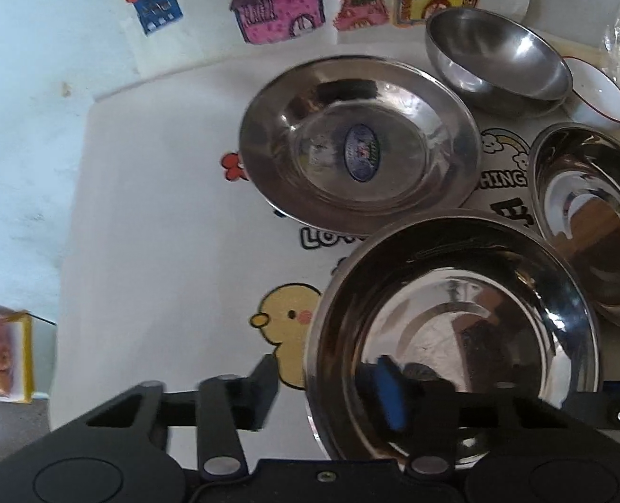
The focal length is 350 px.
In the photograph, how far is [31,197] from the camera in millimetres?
372

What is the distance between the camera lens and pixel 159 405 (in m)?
0.081

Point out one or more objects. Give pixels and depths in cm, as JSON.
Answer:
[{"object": "stickered plate", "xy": [361, 141], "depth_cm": 23.8}, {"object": "larger plate", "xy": [607, 227], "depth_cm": 19.3}, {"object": "steel bowl", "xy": [498, 57], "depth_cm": 23.4}, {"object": "steel plate", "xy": [456, 331], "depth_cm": 17.7}]

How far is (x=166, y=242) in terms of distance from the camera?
0.714ft

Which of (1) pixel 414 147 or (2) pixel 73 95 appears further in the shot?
(2) pixel 73 95

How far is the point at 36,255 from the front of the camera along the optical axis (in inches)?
19.73

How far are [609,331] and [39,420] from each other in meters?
1.280

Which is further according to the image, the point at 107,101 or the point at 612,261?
the point at 107,101

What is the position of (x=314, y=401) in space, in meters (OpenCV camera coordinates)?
(0.001, 0.065, 0.145)

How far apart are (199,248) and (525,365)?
0.207m

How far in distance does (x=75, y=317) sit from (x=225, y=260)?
0.382 ft

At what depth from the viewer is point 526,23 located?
262 mm

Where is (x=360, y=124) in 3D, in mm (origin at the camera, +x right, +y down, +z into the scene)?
(36, -93, 244)

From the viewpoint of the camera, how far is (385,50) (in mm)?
282

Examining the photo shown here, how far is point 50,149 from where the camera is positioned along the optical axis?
1.039 ft

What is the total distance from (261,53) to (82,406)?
314mm

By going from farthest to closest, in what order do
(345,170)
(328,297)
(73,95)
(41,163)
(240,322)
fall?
(41,163), (73,95), (345,170), (240,322), (328,297)

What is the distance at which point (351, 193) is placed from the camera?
22.1 cm
